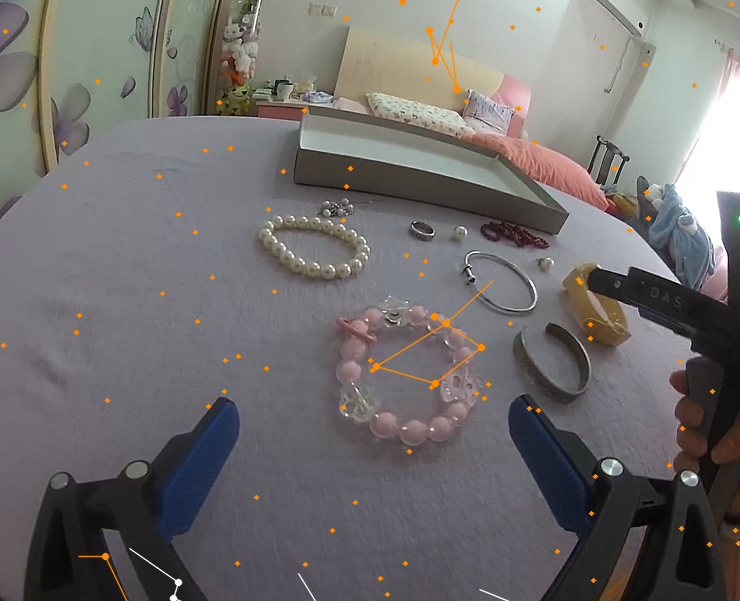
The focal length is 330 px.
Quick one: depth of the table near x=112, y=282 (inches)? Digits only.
6.1
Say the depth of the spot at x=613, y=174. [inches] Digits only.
87.1
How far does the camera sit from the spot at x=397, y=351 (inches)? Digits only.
6.8
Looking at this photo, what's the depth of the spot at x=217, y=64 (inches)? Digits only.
59.5
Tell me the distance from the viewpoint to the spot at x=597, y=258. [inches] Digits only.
14.6
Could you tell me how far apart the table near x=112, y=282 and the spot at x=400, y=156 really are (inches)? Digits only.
14.4
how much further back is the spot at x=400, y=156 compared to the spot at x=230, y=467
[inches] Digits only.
11.6
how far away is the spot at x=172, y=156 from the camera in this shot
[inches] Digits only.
11.2
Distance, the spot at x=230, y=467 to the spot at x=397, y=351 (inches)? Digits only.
4.1
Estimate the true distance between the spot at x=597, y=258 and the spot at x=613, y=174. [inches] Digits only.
113.9
